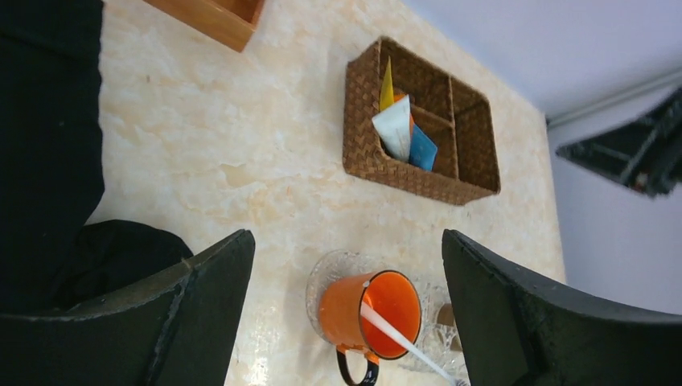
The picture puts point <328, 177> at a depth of 47 centimetres.
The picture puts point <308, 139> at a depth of 47 centimetres.
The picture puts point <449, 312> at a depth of 51 centimetres.
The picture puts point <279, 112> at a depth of 45 centimetres.
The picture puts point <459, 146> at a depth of 66 centimetres.
